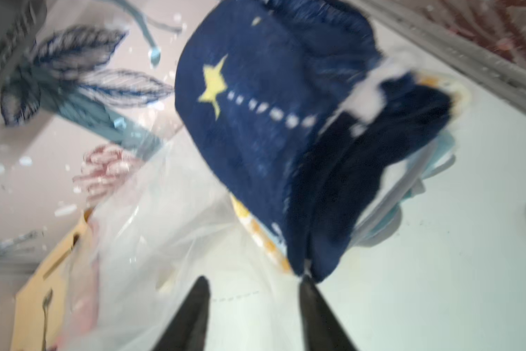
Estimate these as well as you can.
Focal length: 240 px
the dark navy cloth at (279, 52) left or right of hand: right
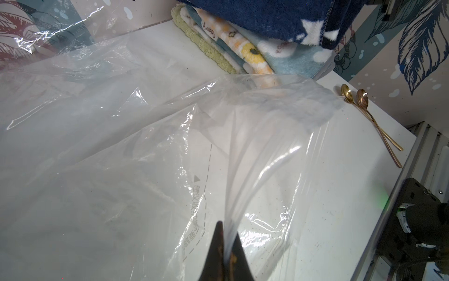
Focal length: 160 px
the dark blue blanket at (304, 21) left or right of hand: right
